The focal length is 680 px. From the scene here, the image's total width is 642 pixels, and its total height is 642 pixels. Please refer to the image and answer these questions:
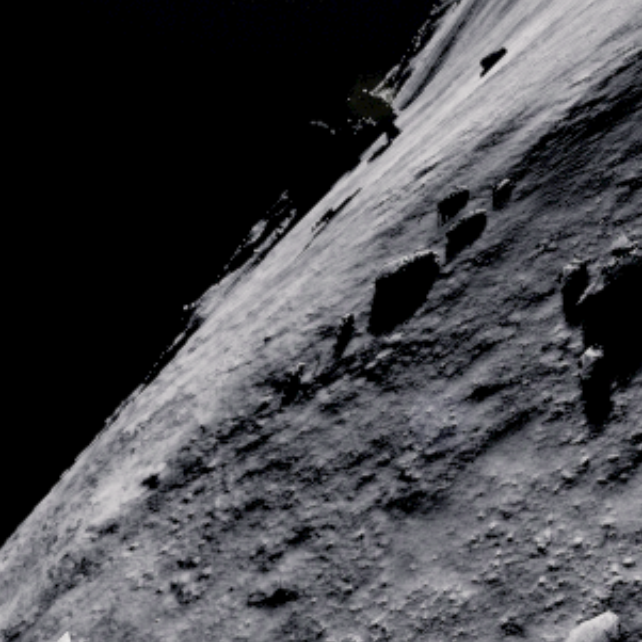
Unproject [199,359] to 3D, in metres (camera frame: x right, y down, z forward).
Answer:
(-5.06, 1.47, 30.97)

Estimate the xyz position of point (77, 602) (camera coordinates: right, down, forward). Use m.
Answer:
(-5.02, 5.85, 16.18)

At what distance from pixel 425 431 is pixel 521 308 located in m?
2.66

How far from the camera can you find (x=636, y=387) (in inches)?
320

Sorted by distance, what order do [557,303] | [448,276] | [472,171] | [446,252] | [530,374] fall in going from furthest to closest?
[472,171], [446,252], [448,276], [557,303], [530,374]

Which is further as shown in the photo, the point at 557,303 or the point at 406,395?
the point at 406,395

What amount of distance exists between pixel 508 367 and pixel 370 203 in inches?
644

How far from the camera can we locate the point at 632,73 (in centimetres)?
1456

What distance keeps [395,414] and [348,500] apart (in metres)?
1.68

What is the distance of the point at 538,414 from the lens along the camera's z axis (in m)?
9.17

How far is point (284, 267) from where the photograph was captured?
36.5 metres

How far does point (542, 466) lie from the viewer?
8437 millimetres

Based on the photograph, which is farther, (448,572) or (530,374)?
(530,374)

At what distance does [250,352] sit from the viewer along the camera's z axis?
21931 millimetres

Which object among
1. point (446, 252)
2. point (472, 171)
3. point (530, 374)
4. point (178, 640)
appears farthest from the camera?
point (472, 171)

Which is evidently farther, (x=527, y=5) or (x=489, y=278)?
(x=527, y=5)

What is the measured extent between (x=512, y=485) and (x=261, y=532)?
17.5 ft

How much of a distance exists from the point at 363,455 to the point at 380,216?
11628 millimetres

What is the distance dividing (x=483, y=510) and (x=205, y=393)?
49.1 ft

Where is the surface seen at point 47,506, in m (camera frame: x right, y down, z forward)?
(-11.48, 7.72, 32.39)

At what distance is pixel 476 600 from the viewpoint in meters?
7.78

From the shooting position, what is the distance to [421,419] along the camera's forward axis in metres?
11.3

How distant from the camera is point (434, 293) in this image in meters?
14.4
